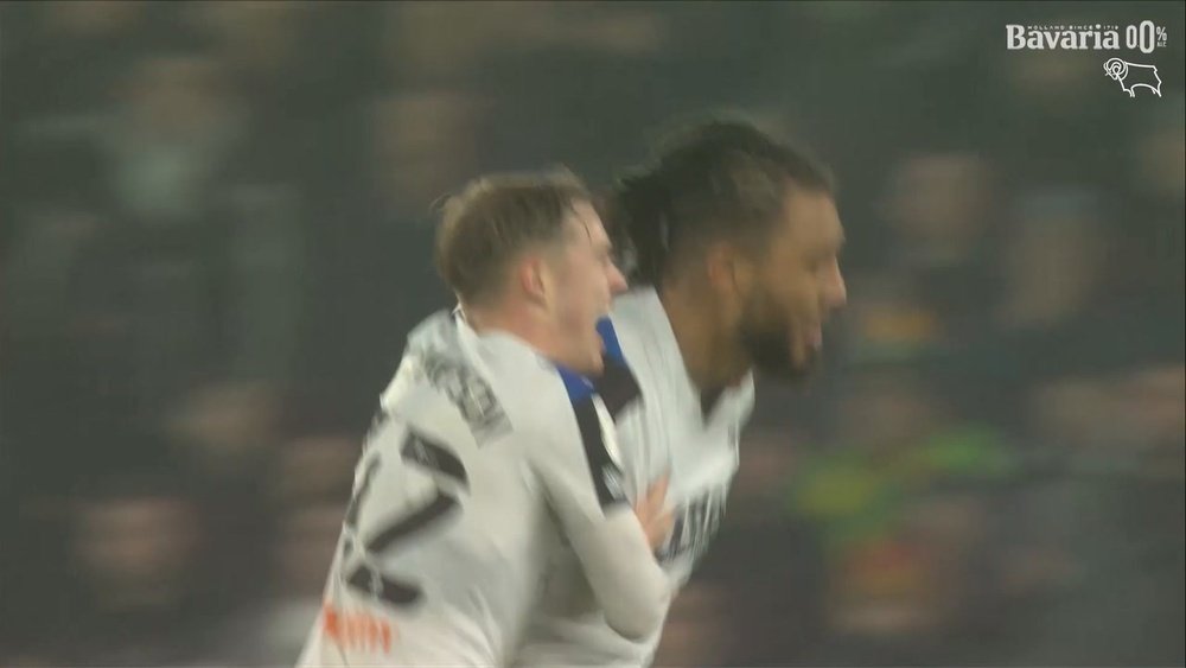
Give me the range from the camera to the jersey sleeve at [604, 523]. approximately 239.3 cm
